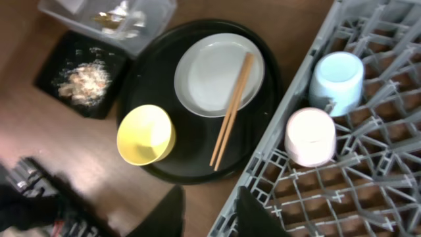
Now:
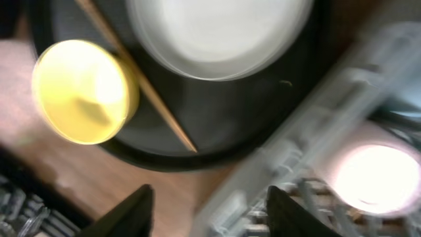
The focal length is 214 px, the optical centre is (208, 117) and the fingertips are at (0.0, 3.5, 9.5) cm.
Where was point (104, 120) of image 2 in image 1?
[152, 155]
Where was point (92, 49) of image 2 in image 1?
[153, 109]
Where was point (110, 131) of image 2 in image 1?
[155, 159]
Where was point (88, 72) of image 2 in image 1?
[147, 126]
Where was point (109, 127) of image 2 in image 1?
[155, 158]
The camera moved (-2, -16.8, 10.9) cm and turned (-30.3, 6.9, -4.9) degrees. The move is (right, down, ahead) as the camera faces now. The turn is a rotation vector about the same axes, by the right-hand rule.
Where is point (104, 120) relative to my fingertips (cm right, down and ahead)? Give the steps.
In image 1: (152, 155)
Lens distortion: small
With the camera's turn undone = (152, 155) rotated by (30.3, -6.9, 4.9) degrees = (121, 30)
Disparity in y = 30 − 120 = -90 px
Pixels from centre = 30 − 117 = -87 px
Depth = (focal length × move down − pixels from centre × move ahead) ÷ disparity = (214 × (-16.8) − (-87) × 10.9) ÷ (-90) = (-3595.2 − (-948.3)) ÷ (-90) = -2646.9 ÷ (-90) = 29.4 cm
Right of the camera = (x − centre x) × depth ÷ focal length = (104 − 208) × 29.4 ÷ 214 = -14.3 cm
Down from the camera = (y − centre y) × depth ÷ focal length = (120 − 117) × 29.4 ÷ 214 = 0.4 cm
Offset = (right, down, depth) − fingertips = (-14.3, 0.4, 29.4) − (0.0, 3.5, 9.5) = (-14.3, -3.1, 19.9) cm
If I closed now, would that point be between the fingertips? no
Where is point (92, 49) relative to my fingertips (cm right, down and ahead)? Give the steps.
In image 1: (153, 109)
Lens distortion: small
With the camera's turn undone = (153, 109) rotated by (30.3, -6.9, 4.9) degrees = (117, -30)
Disparity in y = -30 − 49 = -79 px
Pixels from centre = -30 − 117 = -147 px
Depth = (focal length × move down − pixels from centre × move ahead) ÷ disparity = (214 × (-16.8) − (-147) × 10.9) ÷ (-79) = (-3595.2 − (-1602.3)) ÷ (-79) = -1992.9 ÷ (-79) = 25.2 cm
Right of the camera ≈ -13.8 cm
Down from the camera ≈ -8.1 cm
Offset = (right, down, depth) − fingertips = (-13.8, -8.1, 25.2) − (0.0, 3.5, 9.5) = (-13.8, -11.6, 15.7) cm
If I closed now, would that point be between the fingertips? no
